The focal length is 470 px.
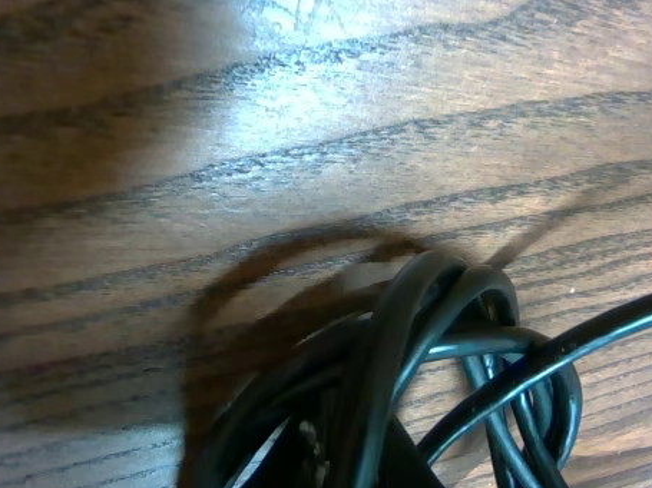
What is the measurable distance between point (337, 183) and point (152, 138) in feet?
0.09

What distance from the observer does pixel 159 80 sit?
62mm

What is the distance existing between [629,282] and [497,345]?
52mm

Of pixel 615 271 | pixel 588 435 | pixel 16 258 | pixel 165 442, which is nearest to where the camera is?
pixel 16 258

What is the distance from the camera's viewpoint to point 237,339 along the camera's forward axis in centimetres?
8.3

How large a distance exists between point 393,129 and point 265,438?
60 mm

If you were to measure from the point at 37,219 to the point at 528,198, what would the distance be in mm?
85

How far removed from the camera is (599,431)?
141mm

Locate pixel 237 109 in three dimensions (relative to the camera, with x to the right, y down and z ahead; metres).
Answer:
(-0.013, -0.019, 0.067)

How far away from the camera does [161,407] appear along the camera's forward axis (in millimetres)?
83

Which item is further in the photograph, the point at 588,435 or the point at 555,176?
the point at 588,435

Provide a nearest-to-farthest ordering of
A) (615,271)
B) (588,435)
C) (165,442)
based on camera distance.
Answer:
1. (165,442)
2. (615,271)
3. (588,435)

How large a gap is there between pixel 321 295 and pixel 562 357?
0.05 metres

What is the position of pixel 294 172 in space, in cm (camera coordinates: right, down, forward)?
(-0.5, -1.1, 7.4)

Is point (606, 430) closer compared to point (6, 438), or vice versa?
point (6, 438)

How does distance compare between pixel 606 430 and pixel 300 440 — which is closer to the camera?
pixel 300 440

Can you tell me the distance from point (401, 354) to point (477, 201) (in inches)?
1.37

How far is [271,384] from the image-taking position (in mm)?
83

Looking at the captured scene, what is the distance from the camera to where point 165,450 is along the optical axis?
0.09 meters

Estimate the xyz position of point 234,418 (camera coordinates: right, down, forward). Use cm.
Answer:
(-1.6, 3.1, 8.4)

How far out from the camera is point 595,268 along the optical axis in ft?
0.35

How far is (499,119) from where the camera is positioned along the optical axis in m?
0.08

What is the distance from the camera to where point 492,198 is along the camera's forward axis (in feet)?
0.29
